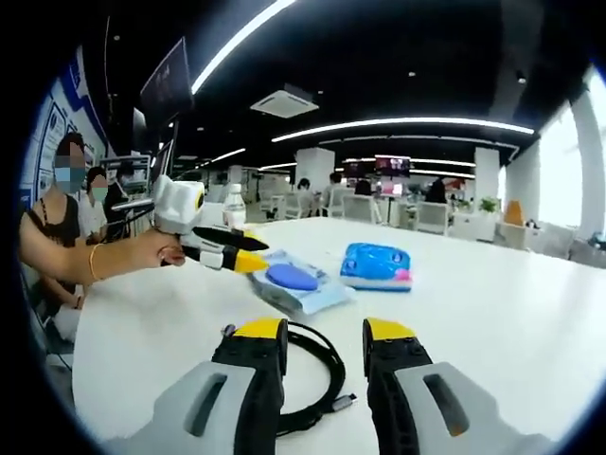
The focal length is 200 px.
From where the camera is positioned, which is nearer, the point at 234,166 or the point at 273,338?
the point at 273,338

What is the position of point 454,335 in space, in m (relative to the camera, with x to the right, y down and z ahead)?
(0.174, 0.138, 0.197)

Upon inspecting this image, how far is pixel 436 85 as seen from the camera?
84.53 inches

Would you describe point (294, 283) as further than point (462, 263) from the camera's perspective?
No

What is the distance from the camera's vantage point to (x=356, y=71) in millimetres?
2280

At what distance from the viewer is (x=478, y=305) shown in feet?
0.830

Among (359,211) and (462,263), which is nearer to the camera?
(462,263)

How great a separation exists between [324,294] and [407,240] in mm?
563

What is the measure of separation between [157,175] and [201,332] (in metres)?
0.896

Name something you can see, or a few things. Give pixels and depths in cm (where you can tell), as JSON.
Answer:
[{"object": "dark ceiling", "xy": [398, 57]}, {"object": "air vent", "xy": [284, 100], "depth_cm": 310.7}]

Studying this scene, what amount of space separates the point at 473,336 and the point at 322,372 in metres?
0.203

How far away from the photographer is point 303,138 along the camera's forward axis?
5.156 metres

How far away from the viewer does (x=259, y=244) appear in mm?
324

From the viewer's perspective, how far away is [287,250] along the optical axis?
1.780 ft

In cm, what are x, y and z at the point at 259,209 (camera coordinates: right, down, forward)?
(-165.6, -54.4, 521.0)

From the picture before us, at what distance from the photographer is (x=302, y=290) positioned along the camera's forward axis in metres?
0.307

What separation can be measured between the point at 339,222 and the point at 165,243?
93.6 centimetres

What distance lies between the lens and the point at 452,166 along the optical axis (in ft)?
14.896
